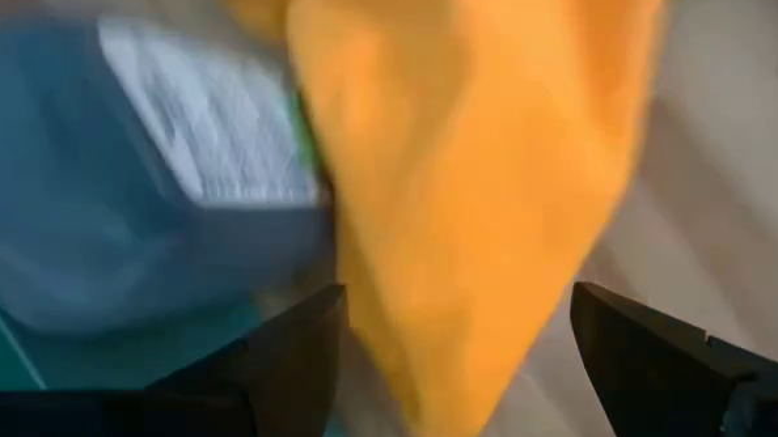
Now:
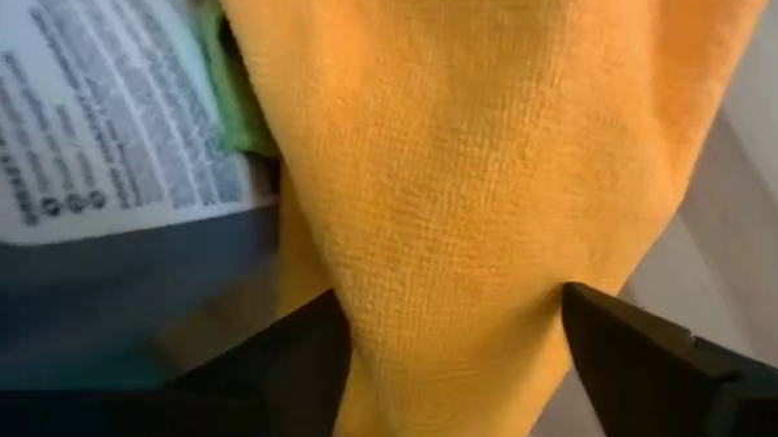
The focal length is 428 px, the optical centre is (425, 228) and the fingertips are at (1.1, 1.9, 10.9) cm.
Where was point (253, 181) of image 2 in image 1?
[316, 191]
